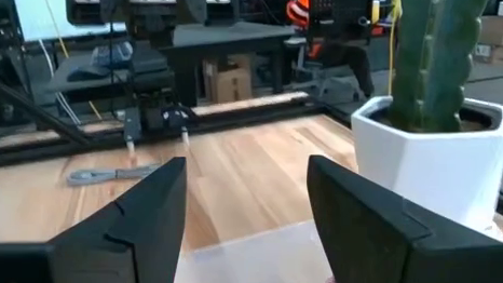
**Determine whether the white pot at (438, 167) is positioned to the right of the gripper in the frame.**
Yes.

**How far should I advance the hand so its fingertips are level with the white pot? Measure in cm.**
Approx. 17.7 cm.

